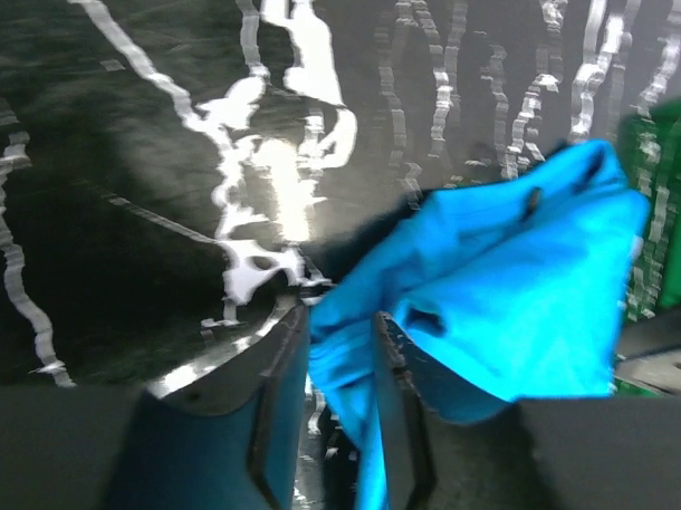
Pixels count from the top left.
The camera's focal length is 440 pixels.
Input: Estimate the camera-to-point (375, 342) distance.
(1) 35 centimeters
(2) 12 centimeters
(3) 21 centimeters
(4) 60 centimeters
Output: 2
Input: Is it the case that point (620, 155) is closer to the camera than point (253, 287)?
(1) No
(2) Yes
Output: 1
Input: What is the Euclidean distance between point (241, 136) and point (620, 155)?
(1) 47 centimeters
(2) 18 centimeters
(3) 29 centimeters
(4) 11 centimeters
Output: 3
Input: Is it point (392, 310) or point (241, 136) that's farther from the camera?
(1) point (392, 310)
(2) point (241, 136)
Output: 1
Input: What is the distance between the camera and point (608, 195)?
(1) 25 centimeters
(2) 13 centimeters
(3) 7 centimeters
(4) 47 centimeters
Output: 1
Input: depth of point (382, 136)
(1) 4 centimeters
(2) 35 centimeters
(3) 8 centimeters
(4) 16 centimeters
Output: 4
